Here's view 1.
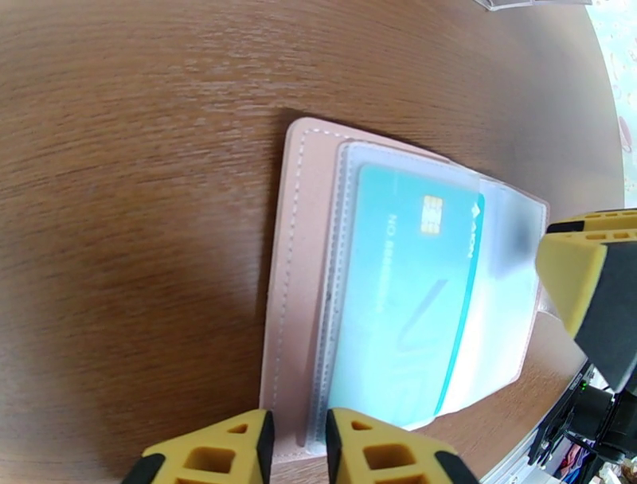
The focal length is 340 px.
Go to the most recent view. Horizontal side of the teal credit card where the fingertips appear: left
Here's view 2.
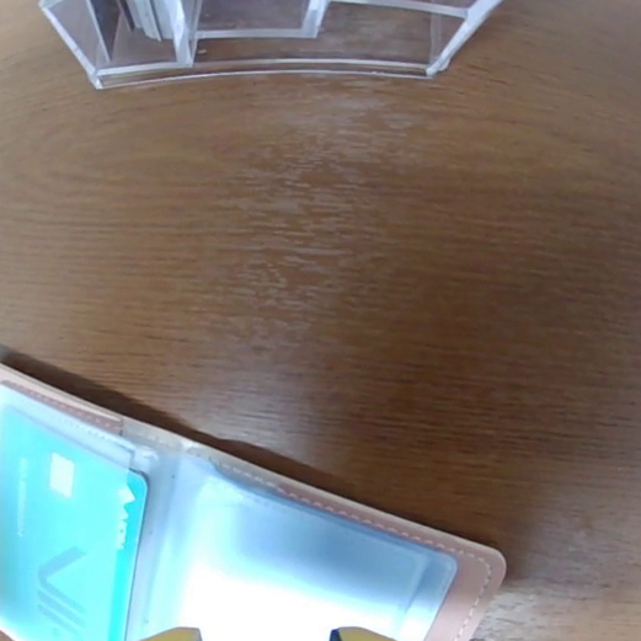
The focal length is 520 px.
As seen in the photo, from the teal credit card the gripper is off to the right.
